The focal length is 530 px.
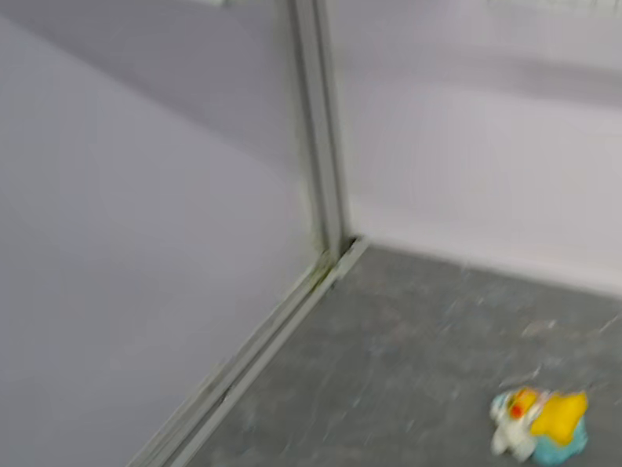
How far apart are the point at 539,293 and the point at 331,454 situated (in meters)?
0.25

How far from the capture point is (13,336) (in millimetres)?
375

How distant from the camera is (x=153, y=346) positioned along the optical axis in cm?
45.6

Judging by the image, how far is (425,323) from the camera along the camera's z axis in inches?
18.84

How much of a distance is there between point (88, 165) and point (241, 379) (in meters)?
0.18

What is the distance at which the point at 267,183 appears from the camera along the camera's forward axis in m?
0.56

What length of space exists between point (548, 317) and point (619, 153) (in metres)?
0.16

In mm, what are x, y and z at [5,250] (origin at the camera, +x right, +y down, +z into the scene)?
(-158, 12, 370)

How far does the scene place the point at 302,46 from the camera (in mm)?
549

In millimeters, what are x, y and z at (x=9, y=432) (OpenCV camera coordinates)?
(-162, 109, 372)

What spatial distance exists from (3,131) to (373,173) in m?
0.31

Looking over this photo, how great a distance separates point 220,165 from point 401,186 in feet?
0.59

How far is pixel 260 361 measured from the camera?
0.47m

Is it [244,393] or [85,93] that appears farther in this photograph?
[244,393]

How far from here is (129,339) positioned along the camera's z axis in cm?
43.8

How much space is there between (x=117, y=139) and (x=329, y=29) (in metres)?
0.22

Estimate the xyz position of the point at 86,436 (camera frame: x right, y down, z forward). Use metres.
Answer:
(-0.138, 0.128, 0.411)

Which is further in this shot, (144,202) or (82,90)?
(144,202)

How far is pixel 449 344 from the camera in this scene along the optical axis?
449mm

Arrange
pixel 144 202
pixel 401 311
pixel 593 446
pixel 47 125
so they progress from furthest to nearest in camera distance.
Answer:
pixel 401 311 → pixel 144 202 → pixel 47 125 → pixel 593 446

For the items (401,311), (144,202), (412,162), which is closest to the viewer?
(144,202)

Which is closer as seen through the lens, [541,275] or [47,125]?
[47,125]

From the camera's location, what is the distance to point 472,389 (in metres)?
0.40
